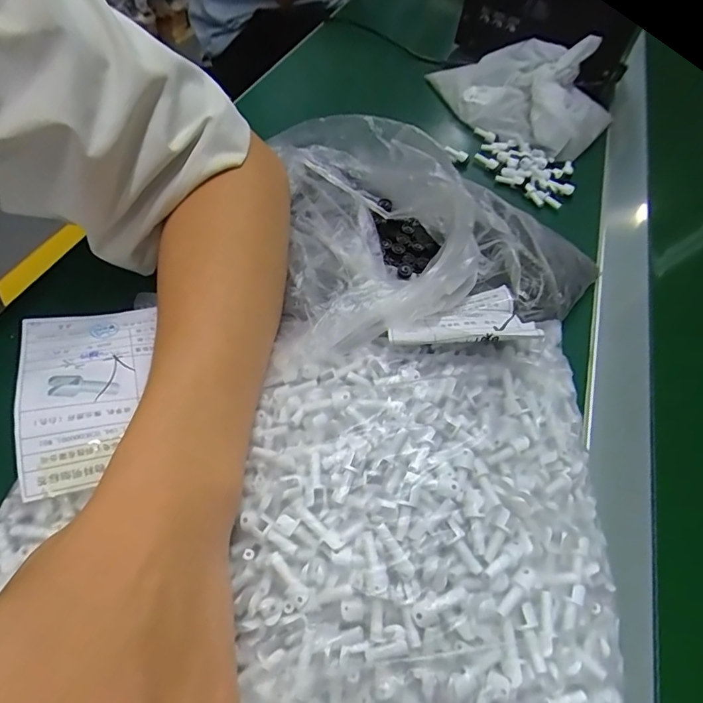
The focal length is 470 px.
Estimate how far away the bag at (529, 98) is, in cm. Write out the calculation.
Edge pixels: (426, 75), (610, 119)
Real span ≈ 19.8 cm
Apparent span = √((610 - 426)² + (119 - 75)²) = 189 px
Depth = focal length · real span / apparent span = 470 · 19.8 / 189 = 49.2 cm
